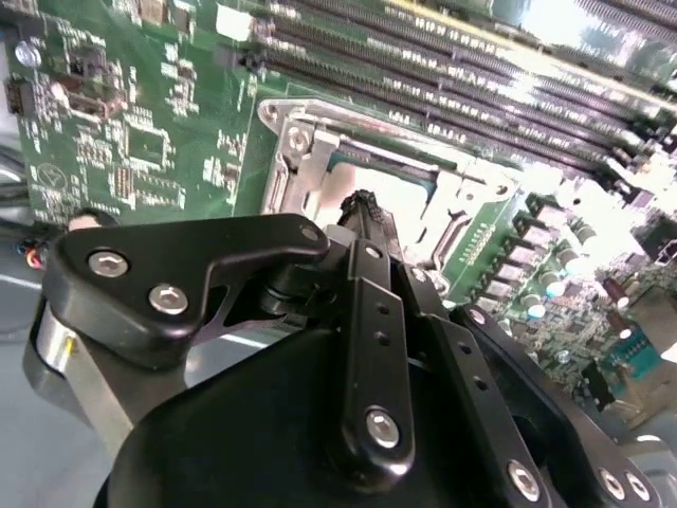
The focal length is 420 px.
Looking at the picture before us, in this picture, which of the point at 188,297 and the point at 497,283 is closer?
the point at 188,297

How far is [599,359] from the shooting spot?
0.735 feet

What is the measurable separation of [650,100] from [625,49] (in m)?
0.020

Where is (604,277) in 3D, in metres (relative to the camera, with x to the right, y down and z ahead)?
(0.124, 0.013, 0.192)

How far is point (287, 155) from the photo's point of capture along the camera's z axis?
0.162 metres

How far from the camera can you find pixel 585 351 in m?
0.222

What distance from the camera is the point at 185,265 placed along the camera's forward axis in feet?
0.273

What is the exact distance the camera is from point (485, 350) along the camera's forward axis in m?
0.112

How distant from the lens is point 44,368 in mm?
80

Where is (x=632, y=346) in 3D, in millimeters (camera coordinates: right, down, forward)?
(150, 49, 210)

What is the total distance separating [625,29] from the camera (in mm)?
130

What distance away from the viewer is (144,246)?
0.270 feet

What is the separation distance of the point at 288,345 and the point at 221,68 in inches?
4.35

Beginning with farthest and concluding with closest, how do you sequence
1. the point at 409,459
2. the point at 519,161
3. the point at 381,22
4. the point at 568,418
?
1. the point at 519,161
2. the point at 381,22
3. the point at 568,418
4. the point at 409,459

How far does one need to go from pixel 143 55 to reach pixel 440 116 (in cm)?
10.8

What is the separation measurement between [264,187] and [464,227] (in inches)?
3.36

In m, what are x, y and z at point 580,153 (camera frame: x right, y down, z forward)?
(0.091, -0.036, 0.156)

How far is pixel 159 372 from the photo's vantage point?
0.241ft

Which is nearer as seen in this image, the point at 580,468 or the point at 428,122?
the point at 580,468

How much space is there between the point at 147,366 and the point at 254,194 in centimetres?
11.4

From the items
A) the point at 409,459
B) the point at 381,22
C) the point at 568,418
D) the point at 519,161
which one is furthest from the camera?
the point at 519,161

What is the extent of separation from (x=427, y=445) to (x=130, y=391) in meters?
0.052

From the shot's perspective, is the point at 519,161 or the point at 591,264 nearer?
the point at 519,161
